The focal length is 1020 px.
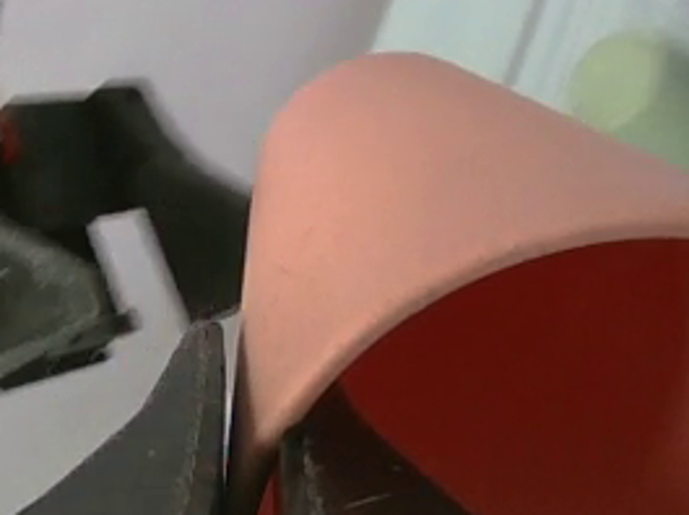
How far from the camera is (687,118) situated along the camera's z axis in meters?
0.464

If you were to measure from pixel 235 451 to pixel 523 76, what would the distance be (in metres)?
0.660

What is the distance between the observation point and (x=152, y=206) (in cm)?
37.4

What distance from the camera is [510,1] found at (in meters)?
0.776

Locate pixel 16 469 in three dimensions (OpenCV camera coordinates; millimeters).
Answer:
(-288, 186, 875)

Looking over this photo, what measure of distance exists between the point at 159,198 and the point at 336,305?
27.3 cm

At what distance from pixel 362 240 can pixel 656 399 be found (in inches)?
2.89

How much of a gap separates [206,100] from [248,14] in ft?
0.290

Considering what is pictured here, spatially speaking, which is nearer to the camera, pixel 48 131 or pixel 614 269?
pixel 614 269

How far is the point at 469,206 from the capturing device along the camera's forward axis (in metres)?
0.113

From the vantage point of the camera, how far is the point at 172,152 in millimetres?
376

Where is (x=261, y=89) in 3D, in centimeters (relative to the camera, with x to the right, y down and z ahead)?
(-7.9, -15.7, 94.4)

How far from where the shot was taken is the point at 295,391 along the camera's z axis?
0.101 metres

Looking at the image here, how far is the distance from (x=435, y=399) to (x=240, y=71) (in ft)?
2.576

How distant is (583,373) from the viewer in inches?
6.92

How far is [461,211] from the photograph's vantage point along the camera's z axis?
0.112 m

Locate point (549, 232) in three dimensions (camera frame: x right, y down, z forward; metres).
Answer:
(0.019, -0.002, 0.099)

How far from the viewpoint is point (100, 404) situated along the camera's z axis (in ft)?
2.976
